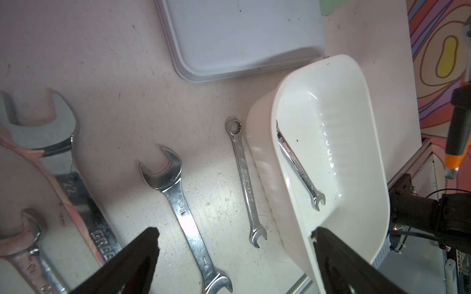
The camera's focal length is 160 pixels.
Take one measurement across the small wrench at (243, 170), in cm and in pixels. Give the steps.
Physical size ≈ 13.9 cm
Edge pixels: (232, 118), (258, 237)
Size in the image = √((258 - 232)² + (237 - 118)²) = 122 px
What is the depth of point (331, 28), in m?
0.267
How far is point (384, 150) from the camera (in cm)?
35.8
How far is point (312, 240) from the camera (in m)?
0.167
